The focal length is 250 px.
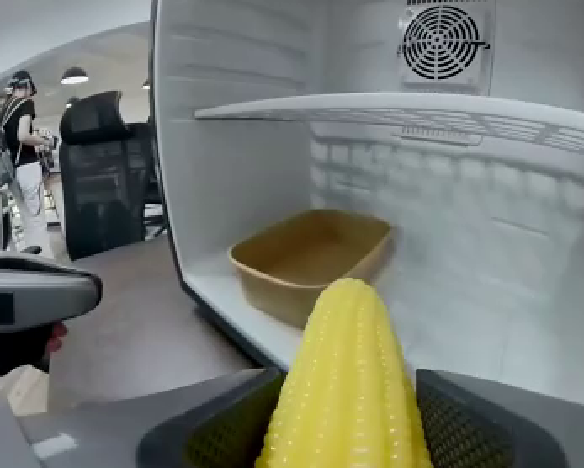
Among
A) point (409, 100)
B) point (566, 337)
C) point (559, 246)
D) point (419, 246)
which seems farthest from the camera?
point (419, 246)

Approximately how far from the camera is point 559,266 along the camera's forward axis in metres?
0.16

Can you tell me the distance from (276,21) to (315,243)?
0.28 metres

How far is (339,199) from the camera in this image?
360 millimetres

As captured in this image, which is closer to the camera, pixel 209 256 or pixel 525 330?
pixel 525 330

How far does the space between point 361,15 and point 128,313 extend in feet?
1.58

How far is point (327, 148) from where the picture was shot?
1.150 feet

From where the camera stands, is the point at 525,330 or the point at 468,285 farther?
the point at 468,285

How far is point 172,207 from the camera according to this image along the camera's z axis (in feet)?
0.87

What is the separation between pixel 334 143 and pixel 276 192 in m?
0.10

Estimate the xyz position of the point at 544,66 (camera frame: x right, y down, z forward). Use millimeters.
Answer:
(216, -158, 134)

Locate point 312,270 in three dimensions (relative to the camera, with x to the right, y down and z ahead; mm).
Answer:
(22, 40, 282)

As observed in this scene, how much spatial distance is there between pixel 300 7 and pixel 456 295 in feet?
1.32

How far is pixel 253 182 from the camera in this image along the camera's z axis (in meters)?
0.32

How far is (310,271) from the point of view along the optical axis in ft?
0.92

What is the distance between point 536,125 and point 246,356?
287 mm

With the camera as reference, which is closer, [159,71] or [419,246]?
[159,71]

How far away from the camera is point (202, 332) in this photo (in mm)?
285

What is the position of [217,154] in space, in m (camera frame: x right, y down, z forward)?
(-0.083, -0.087, 0.279)

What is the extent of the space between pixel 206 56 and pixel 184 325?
296 millimetres

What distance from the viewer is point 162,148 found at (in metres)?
0.24

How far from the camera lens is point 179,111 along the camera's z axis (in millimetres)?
239

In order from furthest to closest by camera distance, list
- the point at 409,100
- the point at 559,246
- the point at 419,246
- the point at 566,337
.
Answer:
the point at 419,246, the point at 559,246, the point at 566,337, the point at 409,100
